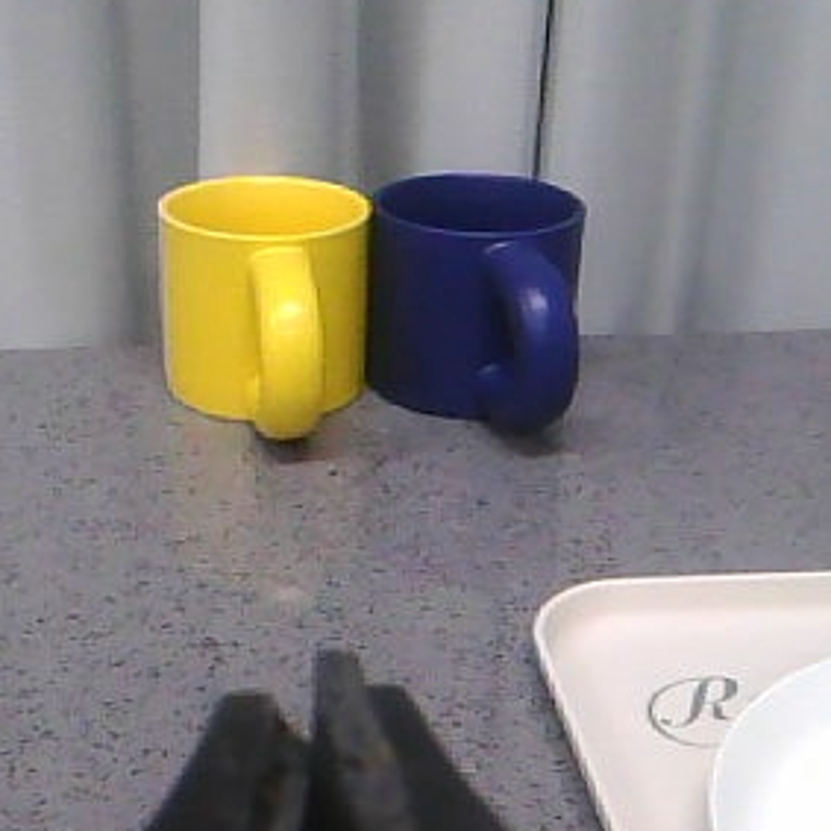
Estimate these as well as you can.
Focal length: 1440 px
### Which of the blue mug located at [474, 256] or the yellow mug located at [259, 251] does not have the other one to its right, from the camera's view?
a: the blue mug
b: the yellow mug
a

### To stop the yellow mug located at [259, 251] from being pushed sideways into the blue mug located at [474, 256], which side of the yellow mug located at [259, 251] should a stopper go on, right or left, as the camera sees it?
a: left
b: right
b

